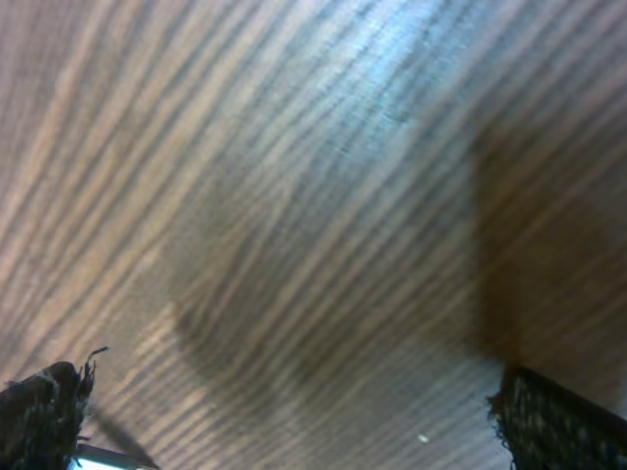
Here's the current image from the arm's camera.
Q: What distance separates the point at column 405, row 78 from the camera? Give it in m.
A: 0.089m.
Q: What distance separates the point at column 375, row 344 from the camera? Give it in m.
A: 0.107m.
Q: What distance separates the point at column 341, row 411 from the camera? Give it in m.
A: 0.116m.
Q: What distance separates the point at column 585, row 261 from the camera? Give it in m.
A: 0.087m.
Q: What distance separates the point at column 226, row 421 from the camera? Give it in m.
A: 0.132m.
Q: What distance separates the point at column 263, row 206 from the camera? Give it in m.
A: 0.108m.
